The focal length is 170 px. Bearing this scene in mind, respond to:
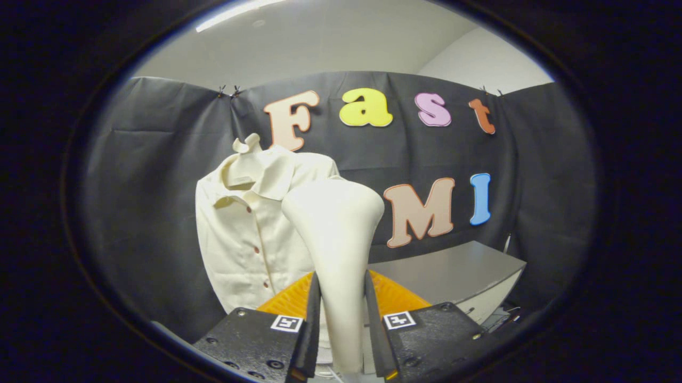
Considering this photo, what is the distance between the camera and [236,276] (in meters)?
0.31

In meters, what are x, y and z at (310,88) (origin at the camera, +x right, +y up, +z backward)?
(-0.177, 0.621, -0.688)

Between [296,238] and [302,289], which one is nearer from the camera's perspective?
[302,289]

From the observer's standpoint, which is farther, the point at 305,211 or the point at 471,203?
the point at 471,203

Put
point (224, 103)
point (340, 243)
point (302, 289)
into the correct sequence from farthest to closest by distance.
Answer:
point (224, 103)
point (340, 243)
point (302, 289)

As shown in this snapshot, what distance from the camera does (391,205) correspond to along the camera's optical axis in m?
0.70

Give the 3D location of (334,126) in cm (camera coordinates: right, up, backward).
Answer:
(-4.9, 34.8, -69.4)

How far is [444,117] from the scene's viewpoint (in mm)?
670

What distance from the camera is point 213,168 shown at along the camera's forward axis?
23.41 inches

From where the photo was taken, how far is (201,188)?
0.34 metres

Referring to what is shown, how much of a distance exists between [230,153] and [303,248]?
700 millimetres

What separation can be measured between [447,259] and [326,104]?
0.88m

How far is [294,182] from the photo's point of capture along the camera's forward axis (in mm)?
339

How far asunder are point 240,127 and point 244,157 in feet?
1.82

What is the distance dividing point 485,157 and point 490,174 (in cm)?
10.6

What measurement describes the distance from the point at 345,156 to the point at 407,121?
13.74 inches

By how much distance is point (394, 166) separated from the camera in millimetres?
692

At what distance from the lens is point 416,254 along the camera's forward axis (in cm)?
71.3

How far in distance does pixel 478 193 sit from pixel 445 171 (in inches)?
9.73

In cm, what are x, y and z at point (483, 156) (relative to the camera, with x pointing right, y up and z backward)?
(72.8, 24.1, -66.4)

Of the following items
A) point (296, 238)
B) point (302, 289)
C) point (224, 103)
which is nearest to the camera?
point (302, 289)

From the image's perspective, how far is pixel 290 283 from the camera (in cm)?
30.8

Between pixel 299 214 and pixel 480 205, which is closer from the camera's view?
pixel 299 214
